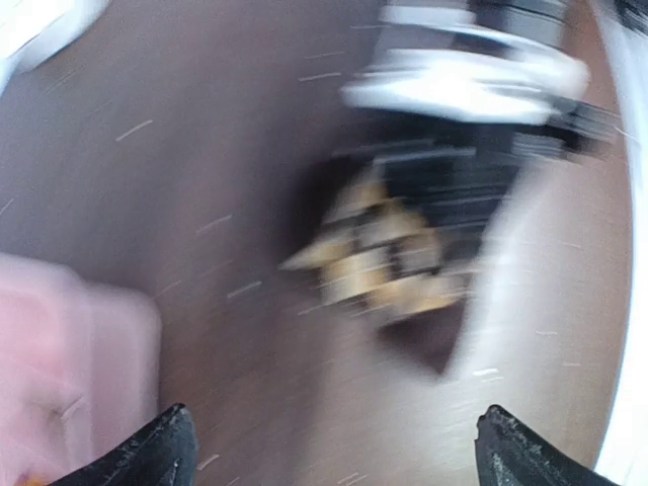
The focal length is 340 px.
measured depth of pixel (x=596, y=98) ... 8.7 in
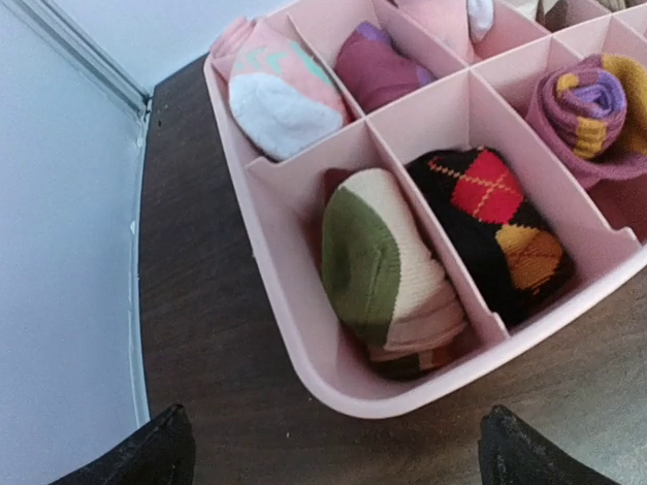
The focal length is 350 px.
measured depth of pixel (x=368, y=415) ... 3.6 in
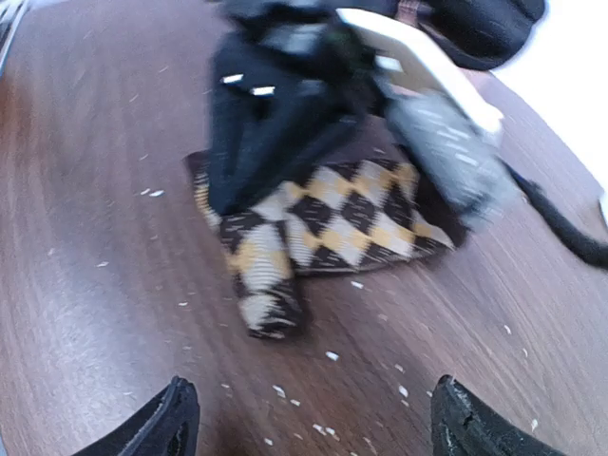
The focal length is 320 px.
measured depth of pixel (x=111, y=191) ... 6.4 in
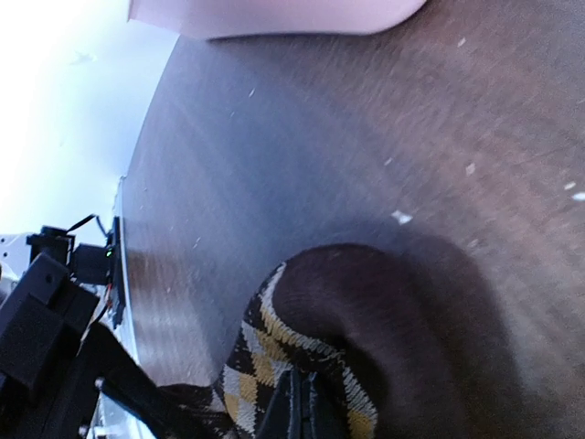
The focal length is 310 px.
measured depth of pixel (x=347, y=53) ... 4.6 in
